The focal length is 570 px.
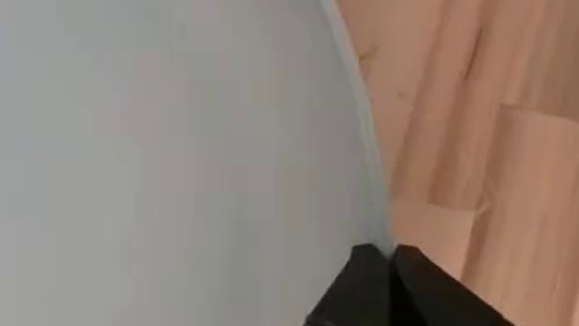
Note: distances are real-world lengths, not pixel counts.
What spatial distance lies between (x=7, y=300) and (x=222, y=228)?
73 millimetres

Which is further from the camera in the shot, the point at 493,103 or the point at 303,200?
the point at 493,103

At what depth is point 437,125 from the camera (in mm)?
183

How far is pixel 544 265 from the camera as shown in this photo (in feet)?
0.61

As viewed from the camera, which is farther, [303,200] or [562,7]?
[562,7]

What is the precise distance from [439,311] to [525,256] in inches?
4.97

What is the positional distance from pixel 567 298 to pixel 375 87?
0.10 m

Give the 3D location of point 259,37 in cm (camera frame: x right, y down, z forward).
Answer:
(-0.7, -3.1, 14.5)

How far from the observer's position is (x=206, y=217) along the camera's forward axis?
6.62 inches

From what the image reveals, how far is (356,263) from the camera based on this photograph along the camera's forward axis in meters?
0.10

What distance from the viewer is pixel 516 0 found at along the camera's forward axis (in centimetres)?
18.1

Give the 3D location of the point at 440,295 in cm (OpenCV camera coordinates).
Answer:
(2.2, 1.9, 8.0)

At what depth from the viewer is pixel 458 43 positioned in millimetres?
182

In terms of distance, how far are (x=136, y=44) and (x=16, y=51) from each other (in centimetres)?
3.7

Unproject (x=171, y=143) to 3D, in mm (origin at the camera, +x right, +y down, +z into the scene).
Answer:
(-34, -6, 169)

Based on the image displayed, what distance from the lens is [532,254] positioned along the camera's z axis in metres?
0.19

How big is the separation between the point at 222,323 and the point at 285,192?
46 millimetres

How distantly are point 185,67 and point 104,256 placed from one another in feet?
0.21

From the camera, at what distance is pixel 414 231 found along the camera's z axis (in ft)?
0.61

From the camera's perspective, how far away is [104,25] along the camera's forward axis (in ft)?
0.55

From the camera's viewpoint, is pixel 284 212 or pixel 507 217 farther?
pixel 507 217
